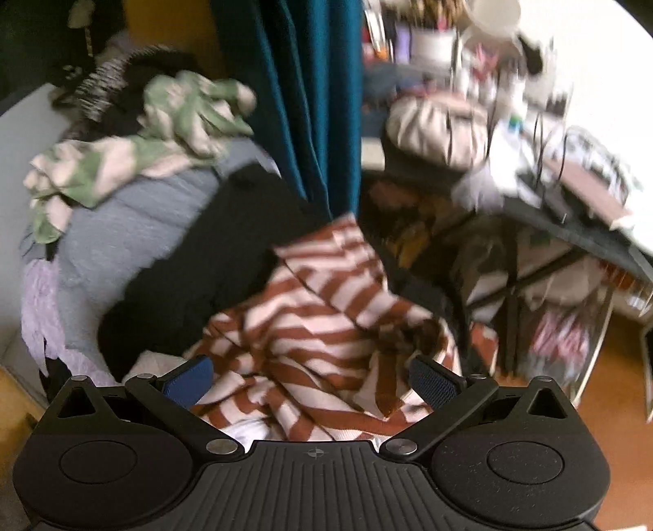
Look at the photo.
the spot at (454, 44) camera depth: 51.9 centimeters
the spot at (125, 309) depth (from camera): 30.7 centimeters
curtain position in the image: (302, 102)
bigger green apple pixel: not in view
